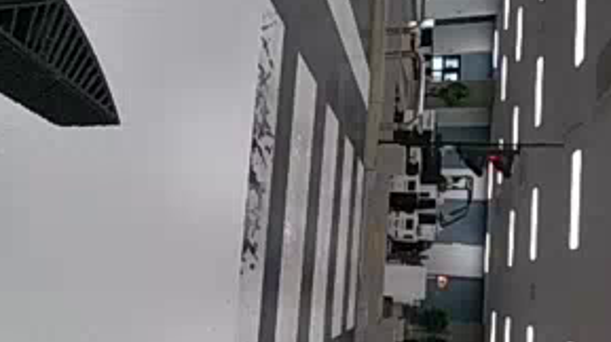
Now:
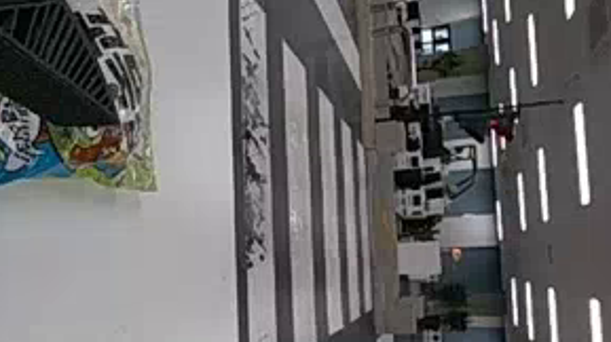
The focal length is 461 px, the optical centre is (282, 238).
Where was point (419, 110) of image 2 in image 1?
[422, 136]
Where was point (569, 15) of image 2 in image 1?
[578, 63]
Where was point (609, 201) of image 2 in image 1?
[597, 249]
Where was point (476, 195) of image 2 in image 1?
[467, 225]
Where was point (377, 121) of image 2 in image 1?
[380, 142]
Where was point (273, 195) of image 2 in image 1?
[271, 205]
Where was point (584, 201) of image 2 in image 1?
[572, 245]
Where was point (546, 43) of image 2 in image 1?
[553, 86]
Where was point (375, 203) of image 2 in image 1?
[368, 223]
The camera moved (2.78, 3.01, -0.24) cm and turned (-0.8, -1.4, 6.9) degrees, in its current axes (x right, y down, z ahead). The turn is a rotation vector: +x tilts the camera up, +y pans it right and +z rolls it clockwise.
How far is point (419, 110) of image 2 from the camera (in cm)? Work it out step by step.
Match in image 1: (422, 136)
Lens distortion: small
Without the rotation = (422, 136) rotated by (0.8, 1.4, -6.9) degrees = (421, 111)
Disparity in x = 421 - 419 = 2 px, too small to triangulate
Estimated depth ≈ 853.3 cm
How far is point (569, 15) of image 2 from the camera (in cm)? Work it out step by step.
Match in image 1: (578, 63)
Lens distortion: small
Without the rotation = (578, 63) rotated by (0.8, 1.4, -6.9) degrees = (572, 17)
Disparity in x = 572 - 569 = 3 px, too small to triangulate
Estimated depth ≈ 574.6 cm
